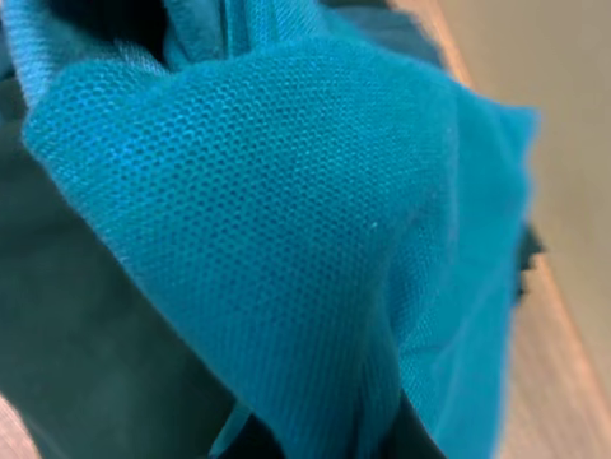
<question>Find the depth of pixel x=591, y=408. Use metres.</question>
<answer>0.412</answer>
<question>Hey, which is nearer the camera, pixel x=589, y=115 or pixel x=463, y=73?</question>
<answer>pixel x=589, y=115</answer>
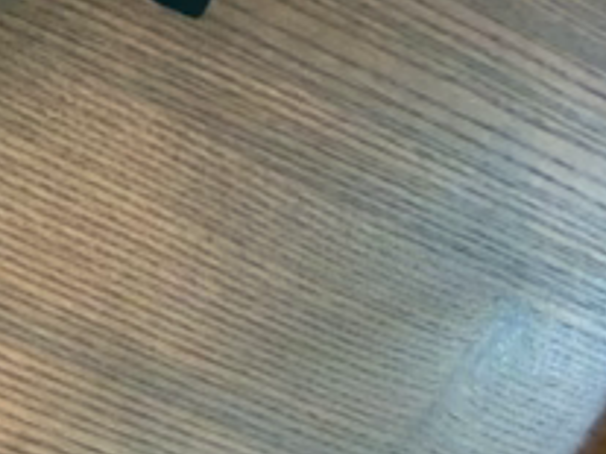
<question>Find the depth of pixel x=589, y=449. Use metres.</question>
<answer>0.231</answer>
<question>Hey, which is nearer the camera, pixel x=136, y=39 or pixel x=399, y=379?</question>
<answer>pixel x=136, y=39</answer>
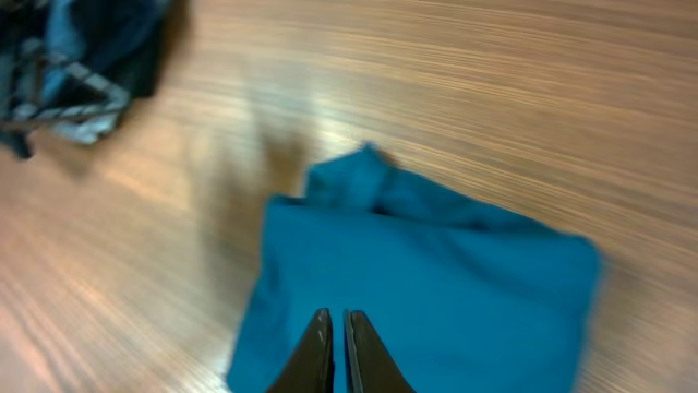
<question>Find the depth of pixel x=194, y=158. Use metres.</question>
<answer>0.411</answer>
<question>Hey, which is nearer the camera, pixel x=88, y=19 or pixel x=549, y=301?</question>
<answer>pixel x=549, y=301</answer>
